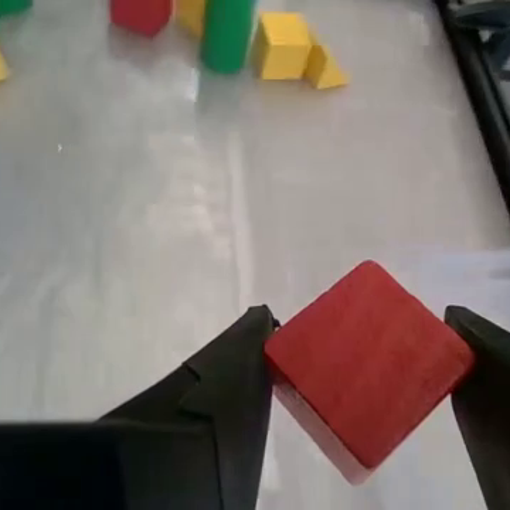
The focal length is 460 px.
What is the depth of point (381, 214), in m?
0.29
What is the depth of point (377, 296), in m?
0.10
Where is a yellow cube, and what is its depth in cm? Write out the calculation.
Position in the image: (284, 33)
Edges: (254, 46), (310, 46)
Apparent span = 310 - 254 = 56 px
Real span ~ 4.0 cm
Distance = focal length * real span / apparent span = 460 * 4.0 / 56 = 32.9 cm
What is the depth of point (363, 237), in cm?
28.4
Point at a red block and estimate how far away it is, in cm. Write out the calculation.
Position in the image: (369, 359)
Edges: (304, 309), (419, 424)
Apparent span = sqrt((419 - 304)**2 + (424 - 309)**2) = 163 px
Real span ~ 3.1 cm
Distance = focal length * real span / apparent span = 460 * 3.1 / 163 = 8.7 cm
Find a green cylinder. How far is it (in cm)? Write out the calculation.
Position in the image: (224, 44)
Edges: (204, 33), (250, 38)
Apparent span = sqrt((250 - 204)**2 + (38 - 33)**2) = 46 px
Real span ~ 3.0 cm
Distance = focal length * real span / apparent span = 460 * 3.0 / 46 = 30.0 cm
